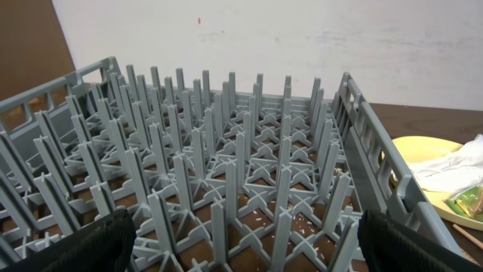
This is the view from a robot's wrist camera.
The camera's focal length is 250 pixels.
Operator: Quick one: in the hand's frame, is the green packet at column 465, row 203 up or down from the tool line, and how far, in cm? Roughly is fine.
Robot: 13 cm down.
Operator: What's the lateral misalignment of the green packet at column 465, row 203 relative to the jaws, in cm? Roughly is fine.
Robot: 28 cm right.
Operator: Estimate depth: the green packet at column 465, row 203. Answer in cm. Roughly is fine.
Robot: Around 30 cm.
